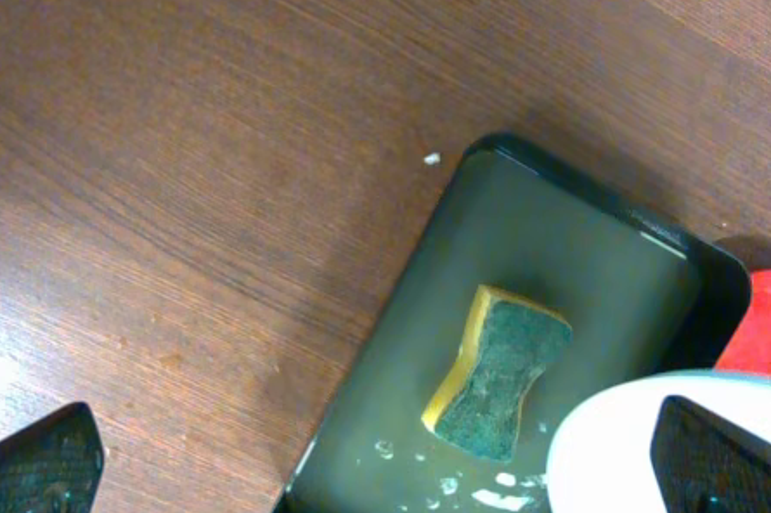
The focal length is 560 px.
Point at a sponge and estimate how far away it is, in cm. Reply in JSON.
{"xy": [515, 340], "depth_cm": 32.4}
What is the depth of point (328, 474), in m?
0.352
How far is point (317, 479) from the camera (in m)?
0.352
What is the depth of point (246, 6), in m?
0.322
